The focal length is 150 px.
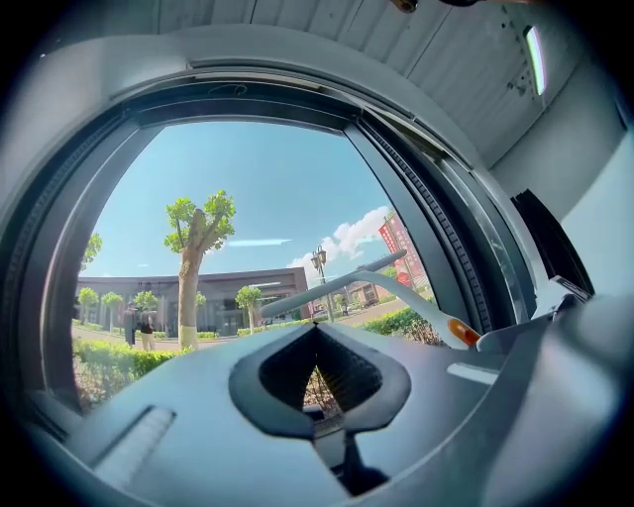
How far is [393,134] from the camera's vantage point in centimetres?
32.9

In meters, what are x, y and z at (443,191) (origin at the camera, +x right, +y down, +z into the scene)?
(0.261, -0.119, 0.243)

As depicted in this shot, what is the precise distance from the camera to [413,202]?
0.276 m

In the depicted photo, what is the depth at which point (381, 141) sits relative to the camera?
335 mm

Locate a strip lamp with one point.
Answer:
(535, 56)

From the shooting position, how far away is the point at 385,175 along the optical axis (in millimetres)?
334

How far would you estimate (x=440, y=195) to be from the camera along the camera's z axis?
245 millimetres

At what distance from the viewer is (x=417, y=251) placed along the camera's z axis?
10.89 inches

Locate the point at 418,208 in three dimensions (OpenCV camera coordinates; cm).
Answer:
(20.9, -8.4, 26.7)

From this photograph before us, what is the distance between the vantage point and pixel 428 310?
0.342ft

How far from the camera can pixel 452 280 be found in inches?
8.20
